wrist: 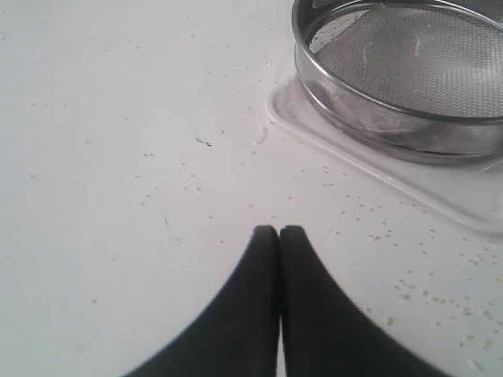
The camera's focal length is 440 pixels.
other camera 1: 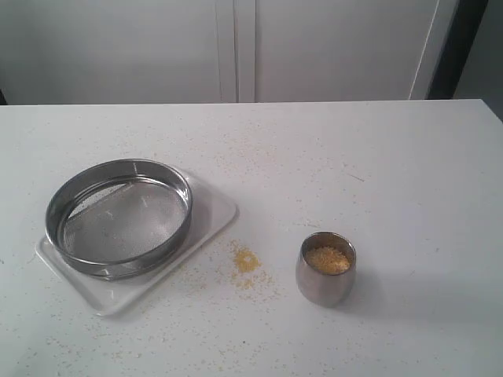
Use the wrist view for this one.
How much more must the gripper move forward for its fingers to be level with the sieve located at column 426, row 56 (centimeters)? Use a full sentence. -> The fingertips would come level with the sieve located at column 426, row 56 after a forward move of 27 centimetres.
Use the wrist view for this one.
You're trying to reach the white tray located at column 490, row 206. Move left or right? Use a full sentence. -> In the photo, the white tray located at column 490, row 206 is found to the right of the gripper.
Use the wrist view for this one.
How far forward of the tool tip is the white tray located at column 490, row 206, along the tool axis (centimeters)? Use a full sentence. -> The approach-axis offset between the TCP and the white tray located at column 490, row 206 is 14 centimetres.
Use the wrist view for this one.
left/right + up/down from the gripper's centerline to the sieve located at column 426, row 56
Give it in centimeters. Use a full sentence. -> For a straight-on approach to the sieve located at column 426, row 56, shift the end effector 13 centimetres to the right and 1 centimetre up.
